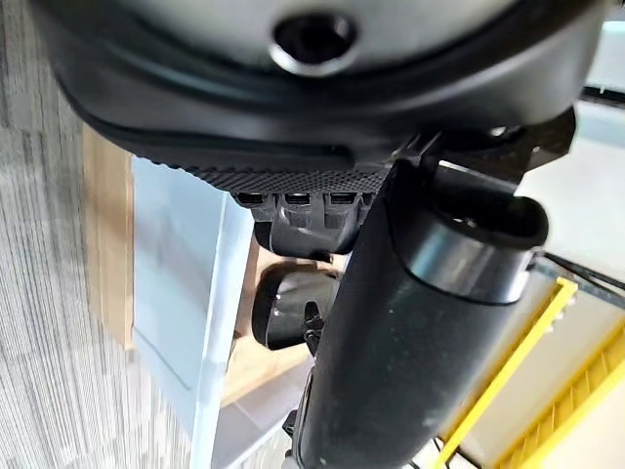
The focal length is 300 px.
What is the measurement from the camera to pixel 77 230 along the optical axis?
1.828ft

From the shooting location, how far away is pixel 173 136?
62mm

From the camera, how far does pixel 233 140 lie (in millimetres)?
62

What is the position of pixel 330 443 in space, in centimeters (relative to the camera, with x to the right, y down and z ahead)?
(0.1, 5.5, 8.3)

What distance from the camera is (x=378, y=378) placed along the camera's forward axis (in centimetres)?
7.2

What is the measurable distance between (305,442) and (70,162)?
63.2cm

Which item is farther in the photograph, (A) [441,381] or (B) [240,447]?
(B) [240,447]

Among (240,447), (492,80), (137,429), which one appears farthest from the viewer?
(137,429)

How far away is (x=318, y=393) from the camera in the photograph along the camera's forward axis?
85 mm

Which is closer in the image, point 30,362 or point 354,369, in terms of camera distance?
point 354,369

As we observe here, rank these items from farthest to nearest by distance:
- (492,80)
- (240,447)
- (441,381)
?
(240,447) > (441,381) > (492,80)

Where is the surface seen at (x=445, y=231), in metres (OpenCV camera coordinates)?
(0.022, -0.003, 0.054)

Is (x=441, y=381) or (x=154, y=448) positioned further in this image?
(x=154, y=448)

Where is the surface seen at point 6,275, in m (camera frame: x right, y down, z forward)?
(-0.559, 0.050, 0.504)

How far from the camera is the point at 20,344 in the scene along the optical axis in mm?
567

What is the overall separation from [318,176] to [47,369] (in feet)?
2.81

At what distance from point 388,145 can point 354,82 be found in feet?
0.05

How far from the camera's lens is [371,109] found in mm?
53

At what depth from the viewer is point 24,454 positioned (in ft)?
2.16

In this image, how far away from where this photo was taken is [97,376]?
28.42 inches

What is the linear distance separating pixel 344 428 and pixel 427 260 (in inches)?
2.18

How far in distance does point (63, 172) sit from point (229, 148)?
625mm

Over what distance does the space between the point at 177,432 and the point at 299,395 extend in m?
0.72
